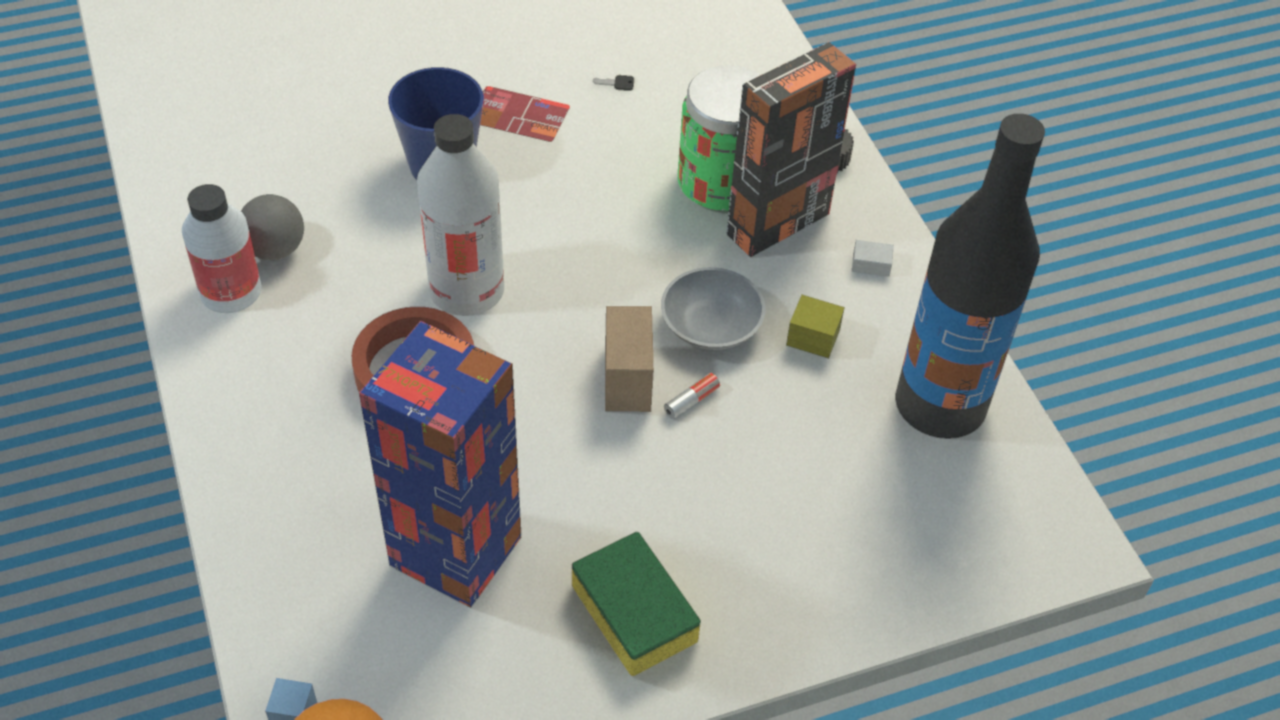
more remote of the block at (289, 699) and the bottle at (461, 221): the bottle
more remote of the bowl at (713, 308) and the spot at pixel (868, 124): the spot at pixel (868, 124)
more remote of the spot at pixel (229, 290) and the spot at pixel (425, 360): the spot at pixel (229, 290)
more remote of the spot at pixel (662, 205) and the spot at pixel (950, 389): the spot at pixel (662, 205)
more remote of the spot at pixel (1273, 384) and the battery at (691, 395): the spot at pixel (1273, 384)
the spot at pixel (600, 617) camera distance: 113 cm
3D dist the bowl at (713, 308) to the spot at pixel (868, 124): 150 cm
